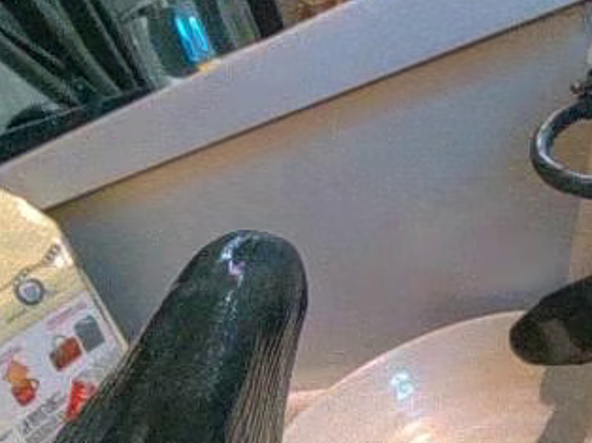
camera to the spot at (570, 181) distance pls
20.1 centimetres
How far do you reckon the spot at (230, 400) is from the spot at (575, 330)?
22.1 centimetres
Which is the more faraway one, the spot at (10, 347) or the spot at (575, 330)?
the spot at (10, 347)
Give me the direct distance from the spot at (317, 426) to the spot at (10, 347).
19.0 centimetres
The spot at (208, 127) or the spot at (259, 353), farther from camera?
the spot at (208, 127)
